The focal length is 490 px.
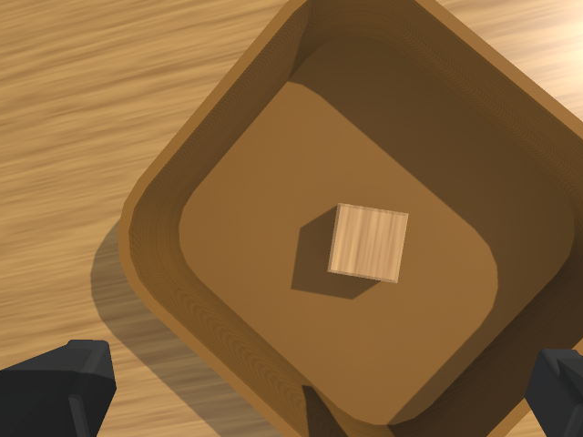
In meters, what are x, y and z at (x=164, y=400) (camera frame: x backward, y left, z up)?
(-0.238, 0.062, -0.089)

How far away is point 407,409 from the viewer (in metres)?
0.222

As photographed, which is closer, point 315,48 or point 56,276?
point 315,48

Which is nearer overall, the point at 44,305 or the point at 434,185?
the point at 434,185

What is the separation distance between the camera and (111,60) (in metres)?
0.238

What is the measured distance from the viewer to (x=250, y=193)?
0.228m

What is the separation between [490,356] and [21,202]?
0.767 ft

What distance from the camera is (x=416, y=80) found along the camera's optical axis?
219 mm

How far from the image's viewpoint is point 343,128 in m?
0.223

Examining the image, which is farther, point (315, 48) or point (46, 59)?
point (46, 59)

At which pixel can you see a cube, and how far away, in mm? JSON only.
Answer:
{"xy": [367, 242], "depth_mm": 194}

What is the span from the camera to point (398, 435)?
0.211m

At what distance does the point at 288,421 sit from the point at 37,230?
0.521 ft

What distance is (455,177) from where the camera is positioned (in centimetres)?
21.7

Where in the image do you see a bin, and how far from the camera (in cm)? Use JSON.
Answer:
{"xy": [421, 145], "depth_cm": 21.9}

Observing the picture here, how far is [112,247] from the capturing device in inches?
9.45

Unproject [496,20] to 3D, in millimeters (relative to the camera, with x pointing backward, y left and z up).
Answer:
(-217, -92, 89)

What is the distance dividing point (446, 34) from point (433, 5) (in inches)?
0.43
